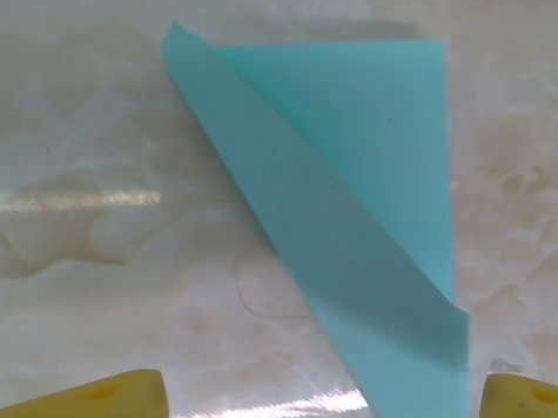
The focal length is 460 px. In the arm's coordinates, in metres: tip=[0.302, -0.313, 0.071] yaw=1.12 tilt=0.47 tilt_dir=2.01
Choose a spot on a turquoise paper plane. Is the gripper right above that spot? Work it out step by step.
Turquoise paper plane: at (376, 234)
Spot straight below the gripper: (271, 315)
Error right in the picture ≈ 0.035 m
Error up in the picture ≈ 0.026 m
Picture right, in the arm's axes = (cos(yaw), sin(yaw)) = (cos(1.12), sin(1.12)) = (0.436, 0.900)
Picture up, in the arm's axes = (-sin(yaw), cos(yaw)) = (-0.900, 0.436)
Move = error right × picture right + error up × picture up = 0.035 × (0.436, 0.900) + 0.026 × (-0.900, 0.436) = (-0.008, 0.043) m
Goal = tip + move = (0.302, -0.313) + (-0.008, 0.043) = (0.294, -0.270) m
Length of the move = √((-0.008)² + 0.043²) = 0.044 m
Lined up (within 0.02 m)? 0.044 ≥ 0.02, so no
